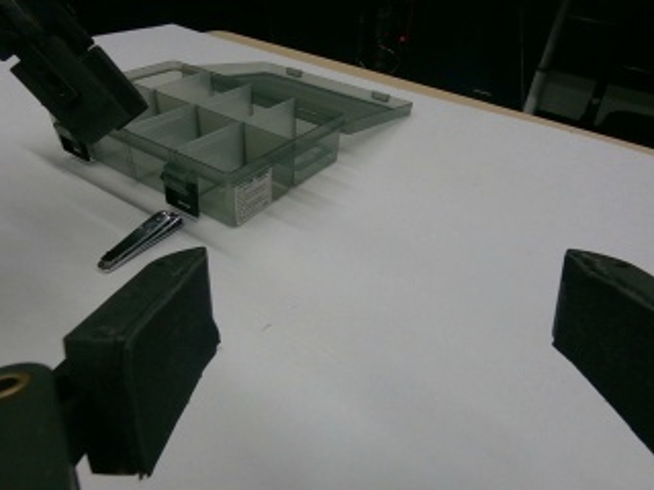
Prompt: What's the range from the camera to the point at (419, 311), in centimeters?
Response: Close to 24 cm.

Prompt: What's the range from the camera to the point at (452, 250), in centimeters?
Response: Close to 28 cm.

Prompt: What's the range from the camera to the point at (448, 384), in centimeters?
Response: Close to 20 cm.

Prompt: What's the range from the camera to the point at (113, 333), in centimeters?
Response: Close to 6 cm.

